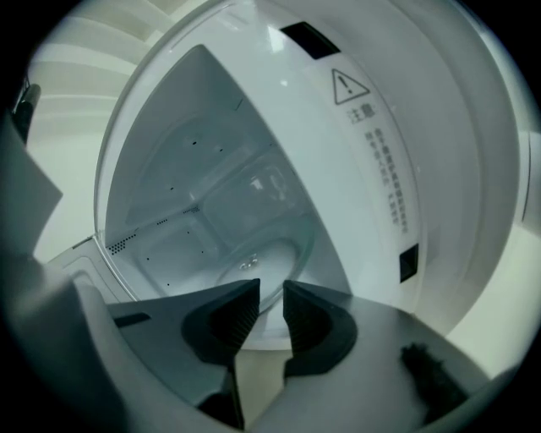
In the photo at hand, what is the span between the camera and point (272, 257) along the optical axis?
217mm

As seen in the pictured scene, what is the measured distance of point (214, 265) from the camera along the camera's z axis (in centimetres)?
31.2

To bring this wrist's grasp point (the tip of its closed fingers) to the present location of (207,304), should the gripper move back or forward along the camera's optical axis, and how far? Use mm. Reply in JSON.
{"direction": "back", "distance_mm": 51}

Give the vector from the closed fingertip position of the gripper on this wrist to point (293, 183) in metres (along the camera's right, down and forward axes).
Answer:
(0.055, -0.130, 0.167)

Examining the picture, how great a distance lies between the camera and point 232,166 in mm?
249

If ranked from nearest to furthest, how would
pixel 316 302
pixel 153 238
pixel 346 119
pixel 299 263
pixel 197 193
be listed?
pixel 346 119 < pixel 316 302 < pixel 299 263 < pixel 153 238 < pixel 197 193

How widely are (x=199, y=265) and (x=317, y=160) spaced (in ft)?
1.123

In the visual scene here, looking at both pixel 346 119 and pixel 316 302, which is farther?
pixel 316 302

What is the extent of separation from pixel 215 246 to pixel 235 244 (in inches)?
2.33

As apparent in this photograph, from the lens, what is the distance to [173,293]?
0.189 metres

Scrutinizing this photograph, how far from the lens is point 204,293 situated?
0.066 m

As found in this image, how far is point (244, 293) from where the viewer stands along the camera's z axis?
80 mm

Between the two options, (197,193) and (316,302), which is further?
(197,193)

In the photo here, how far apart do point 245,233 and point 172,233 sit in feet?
0.591

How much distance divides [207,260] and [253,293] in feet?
0.897

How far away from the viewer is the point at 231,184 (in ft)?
0.967

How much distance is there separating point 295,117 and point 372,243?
60 millimetres

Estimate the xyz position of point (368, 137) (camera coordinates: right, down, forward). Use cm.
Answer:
(3.3, -2.8, 3.4)

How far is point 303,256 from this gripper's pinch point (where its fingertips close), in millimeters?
81

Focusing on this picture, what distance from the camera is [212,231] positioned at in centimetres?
34.6

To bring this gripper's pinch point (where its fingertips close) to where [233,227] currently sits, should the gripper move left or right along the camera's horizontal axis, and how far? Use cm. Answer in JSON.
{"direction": "left", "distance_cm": 9.7}

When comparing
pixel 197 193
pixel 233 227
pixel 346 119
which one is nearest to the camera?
pixel 346 119

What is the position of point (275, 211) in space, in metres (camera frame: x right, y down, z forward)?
(0.007, -0.016, 0.303)

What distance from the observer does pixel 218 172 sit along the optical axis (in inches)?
9.57

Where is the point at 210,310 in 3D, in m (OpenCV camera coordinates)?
(-0.031, 0.046, 0.052)

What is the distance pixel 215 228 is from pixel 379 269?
36.4 cm

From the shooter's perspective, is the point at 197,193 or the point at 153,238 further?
the point at 197,193
